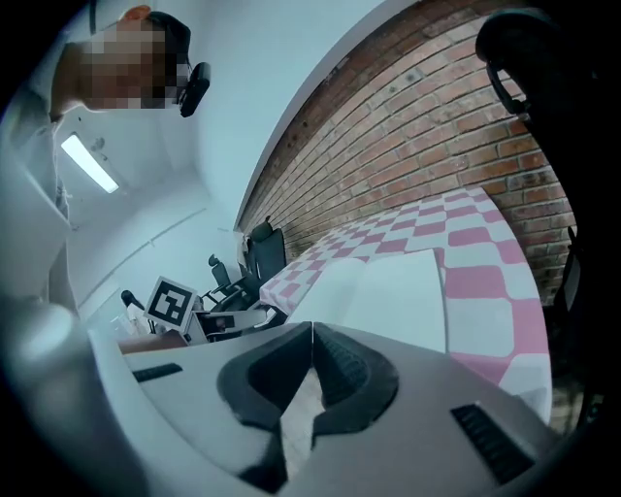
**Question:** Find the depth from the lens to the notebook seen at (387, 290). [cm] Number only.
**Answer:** 22.4

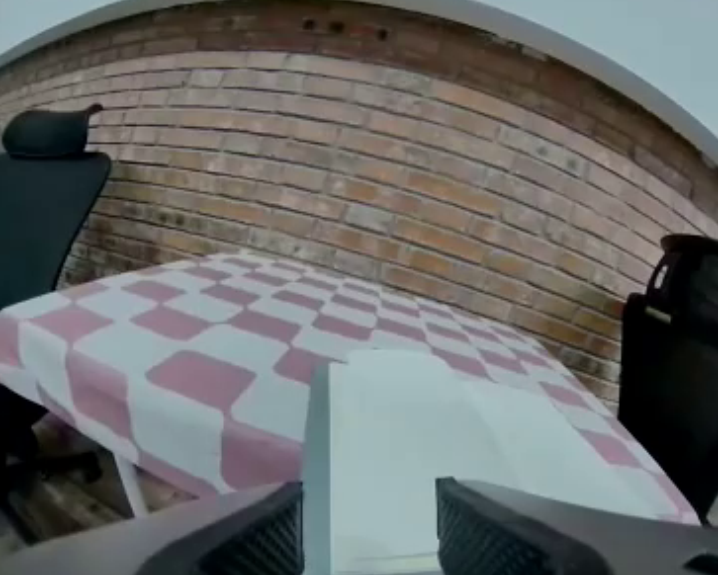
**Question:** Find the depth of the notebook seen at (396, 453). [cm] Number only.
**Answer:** 18.7

